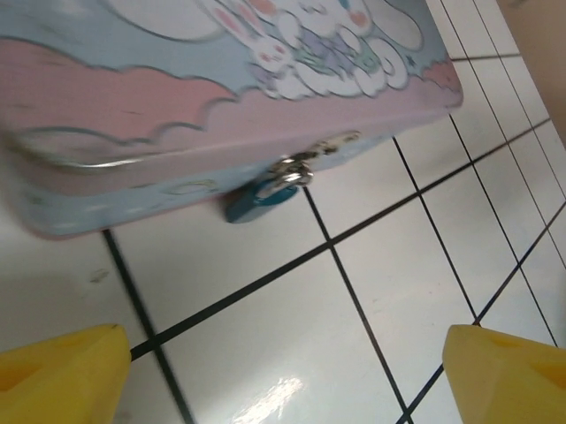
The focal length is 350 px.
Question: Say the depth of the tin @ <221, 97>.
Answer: about 3.1 in

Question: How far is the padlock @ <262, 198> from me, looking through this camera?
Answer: about 5.4 in

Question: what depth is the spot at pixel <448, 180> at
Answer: about 11.0 in

